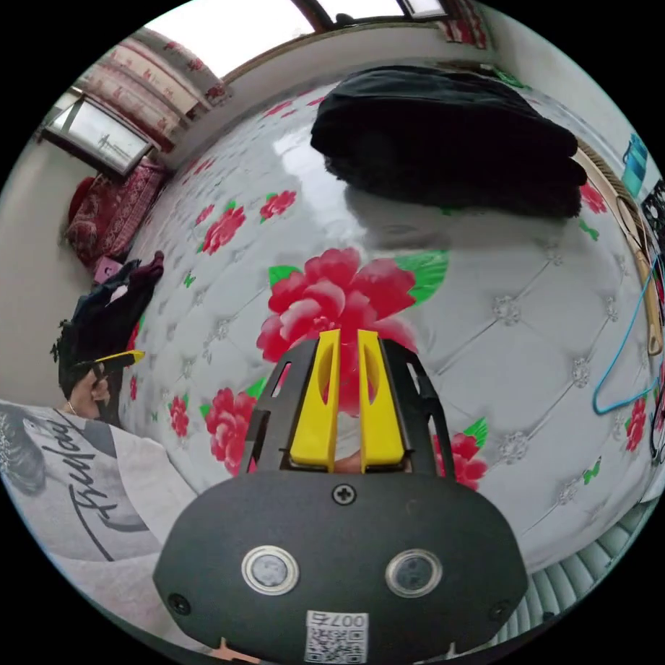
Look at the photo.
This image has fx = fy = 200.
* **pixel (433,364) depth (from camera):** 19.2 cm.
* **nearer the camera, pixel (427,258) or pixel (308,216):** Pixel (427,258).
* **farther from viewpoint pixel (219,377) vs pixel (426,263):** Pixel (219,377).
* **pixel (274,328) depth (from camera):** 28.1 cm.
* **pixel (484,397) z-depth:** 16.4 cm.
